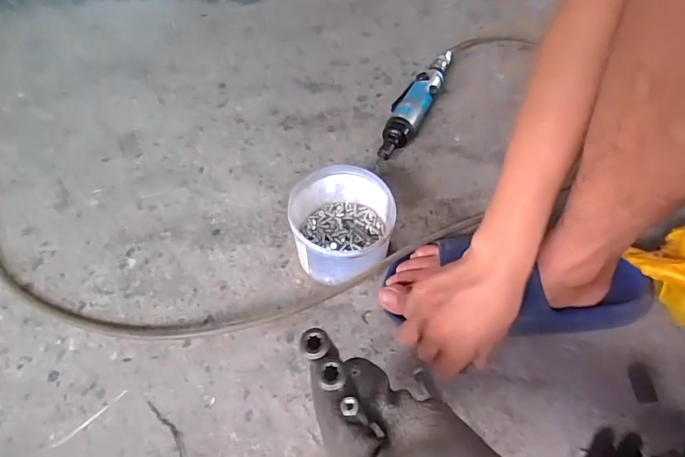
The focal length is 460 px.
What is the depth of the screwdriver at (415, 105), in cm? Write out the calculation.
Opposite edges: (446, 50), (384, 160)
Physical size across the view ≈ 18.6 cm
Apparent size = √((446 − 384)² + (160 − 50)²) = 126 px
Distance from the camera = focal length × physical size / apparent size = 460 × 18.6 / 126 = 67.9 cm
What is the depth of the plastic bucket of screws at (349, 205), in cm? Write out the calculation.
Opposite edges: (340, 165), (340, 284)
Physical size across the view ≈ 13.8 cm
Apparent size = 284 − 165 = 119 px
Distance from the camera = focal length × physical size / apparent size = 460 × 13.8 / 119 = 53.3 cm
